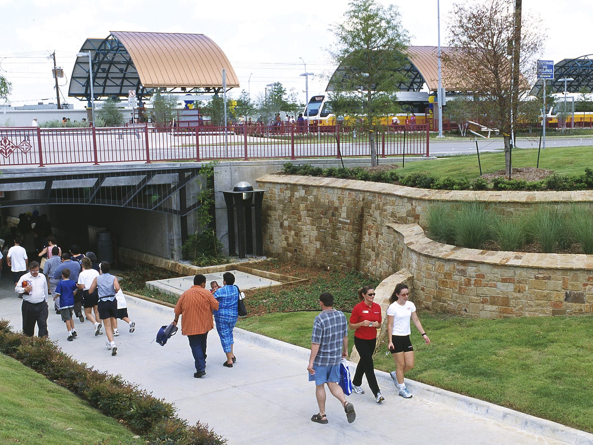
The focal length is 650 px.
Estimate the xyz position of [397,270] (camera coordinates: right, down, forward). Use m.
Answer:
(2.18, 1.03, 13.96)

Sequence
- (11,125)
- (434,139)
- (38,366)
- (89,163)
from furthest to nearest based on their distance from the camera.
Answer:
(11,125) → (434,139) → (89,163) → (38,366)

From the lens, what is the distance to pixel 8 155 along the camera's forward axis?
1722 centimetres

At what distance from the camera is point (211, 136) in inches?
822

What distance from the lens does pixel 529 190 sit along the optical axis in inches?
528

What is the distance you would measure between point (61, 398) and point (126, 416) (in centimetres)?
102

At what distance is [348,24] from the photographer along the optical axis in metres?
19.4

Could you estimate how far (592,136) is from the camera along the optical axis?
3633 centimetres

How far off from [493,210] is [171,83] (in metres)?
38.6

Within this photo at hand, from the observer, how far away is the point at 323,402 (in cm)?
744

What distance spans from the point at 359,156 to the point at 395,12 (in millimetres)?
4951

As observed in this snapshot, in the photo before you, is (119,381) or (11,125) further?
(11,125)

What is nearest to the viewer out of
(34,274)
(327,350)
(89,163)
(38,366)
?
(327,350)

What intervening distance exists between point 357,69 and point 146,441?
15439 mm

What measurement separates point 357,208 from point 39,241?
11.6m

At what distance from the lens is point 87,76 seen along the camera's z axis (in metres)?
55.6

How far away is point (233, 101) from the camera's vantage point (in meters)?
50.2

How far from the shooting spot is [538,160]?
645 inches

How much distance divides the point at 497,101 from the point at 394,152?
703 cm

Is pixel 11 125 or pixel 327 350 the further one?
pixel 11 125

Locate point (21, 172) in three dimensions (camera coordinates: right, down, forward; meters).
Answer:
(-7.27, -1.32, 17.30)

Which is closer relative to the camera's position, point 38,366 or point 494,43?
point 38,366

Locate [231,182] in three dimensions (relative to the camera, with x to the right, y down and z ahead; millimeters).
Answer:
(-2062, -1275, 20670)
